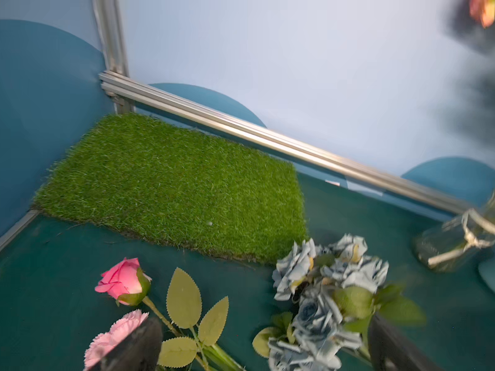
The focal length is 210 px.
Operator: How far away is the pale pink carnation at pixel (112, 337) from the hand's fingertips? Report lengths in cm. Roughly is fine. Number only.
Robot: 22
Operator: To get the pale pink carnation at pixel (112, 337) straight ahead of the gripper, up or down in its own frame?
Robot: down
